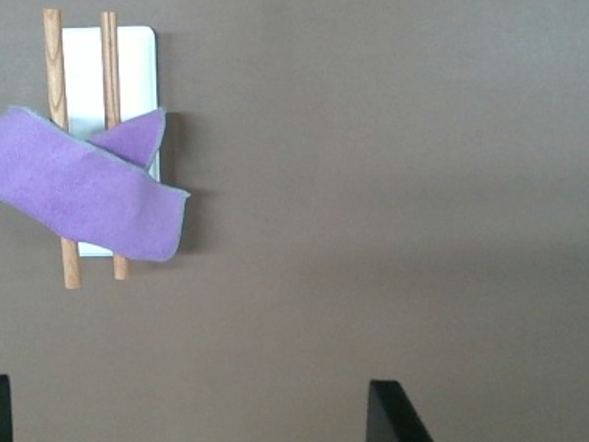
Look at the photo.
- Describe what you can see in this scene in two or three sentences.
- A purple cloth is draped over two wooden sticks and a white rectangular object with rounded corners, near the upper left of a plain brownish-grey surface. The rest of the surface is mostly empty. Dark gripper fingers show at the bottom edge of the view.
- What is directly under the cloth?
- Two wooden sticks and a white rectangular object are under the cloth.
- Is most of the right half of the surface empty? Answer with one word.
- Yes
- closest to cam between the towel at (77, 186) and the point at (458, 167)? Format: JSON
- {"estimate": "towel at (77, 186)"}
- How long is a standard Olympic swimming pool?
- A standard Olympic swimming pool is 50 metres long.
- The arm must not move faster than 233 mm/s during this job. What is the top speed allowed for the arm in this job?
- The arm may move at up to 233 mm/s.
